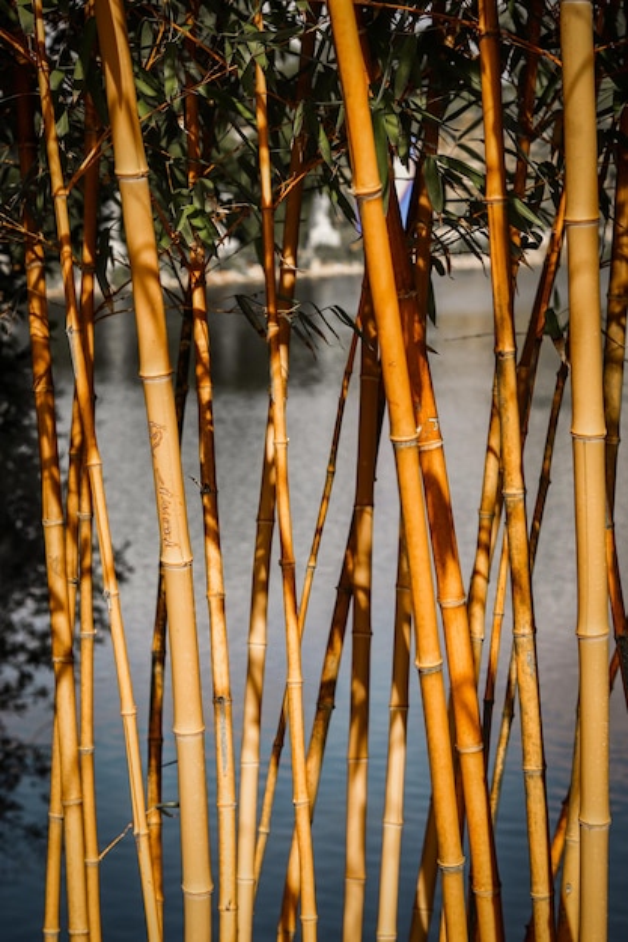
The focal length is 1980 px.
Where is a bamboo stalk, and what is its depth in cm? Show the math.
Position in the image: (216, 550)
Edges: (193, 8), (231, 941)
Size in the image = √((231 - 193)² + (941 - 8)²) = 934 px
True size ≈ 125.3 cm
Distance = focal length × true size / size in the image = 1980 × 125.3 / 934 = 265.6 cm
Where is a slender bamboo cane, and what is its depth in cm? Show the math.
Position in the image: (261, 554)
Edges: (246, 938), (314, 5)
Size in the image = √((314 - 246)² + (938 - 5)²) = 935 px
True size ≈ 132.5 cm
Distance = focal length × true size / size in the image = 1980 × 132.5 / 935 = 280.6 cm
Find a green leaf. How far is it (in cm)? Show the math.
Position in the image: (434, 184)
Edges: (428, 155), (440, 212)
Size in the image = √((440 - 428)² + (212 - 155)²) = 58 px
True size ≈ 7.3 cm
Distance = focal length × true size / size in the image = 1980 × 7.3 / 58 = 249.2 cm
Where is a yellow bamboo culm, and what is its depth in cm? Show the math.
Position in the image: (285, 525)
Edges: (255, 74), (307, 939)
Size in the image = √((307 - 255)² + (939 - 74)²) = 867 px
True size ≈ 110.6 cm
Distance = focal length × true size / size in the image = 1980 × 110.6 / 867 = 252.6 cm
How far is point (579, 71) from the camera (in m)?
2.08
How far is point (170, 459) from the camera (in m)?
2.21
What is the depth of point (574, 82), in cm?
208.5
